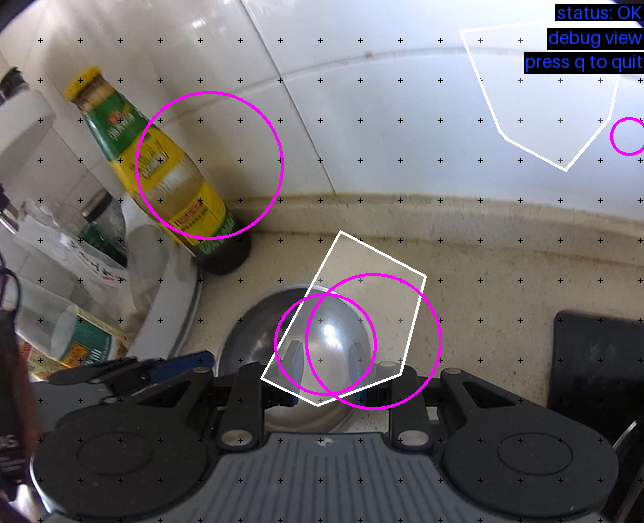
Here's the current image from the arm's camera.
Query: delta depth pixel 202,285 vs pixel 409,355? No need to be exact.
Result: roughly 12 centimetres
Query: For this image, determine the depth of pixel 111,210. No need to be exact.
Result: roughly 34 centimetres
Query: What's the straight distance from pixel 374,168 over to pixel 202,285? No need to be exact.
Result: roughly 23 centimetres
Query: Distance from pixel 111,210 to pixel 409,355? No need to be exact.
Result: roughly 42 centimetres
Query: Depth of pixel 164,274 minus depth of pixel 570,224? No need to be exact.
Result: roughly 10 centimetres
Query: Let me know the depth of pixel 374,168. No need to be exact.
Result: roughly 22 centimetres
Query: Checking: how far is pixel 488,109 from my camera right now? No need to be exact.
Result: roughly 14 centimetres
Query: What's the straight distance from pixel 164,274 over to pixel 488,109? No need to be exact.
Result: roughly 31 centimetres
